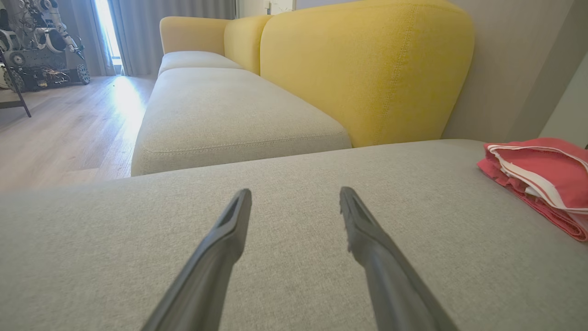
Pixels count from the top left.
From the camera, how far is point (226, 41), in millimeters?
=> Approximately 2227 millimeters
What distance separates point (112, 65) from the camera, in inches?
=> Approximately 110.0 inches
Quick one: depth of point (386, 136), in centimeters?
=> Approximately 64.4 centimeters
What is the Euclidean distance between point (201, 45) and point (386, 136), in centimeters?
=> Approximately 245.5 centimeters
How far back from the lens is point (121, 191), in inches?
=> Approximately 11.0 inches
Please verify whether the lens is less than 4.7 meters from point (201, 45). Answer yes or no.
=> Yes
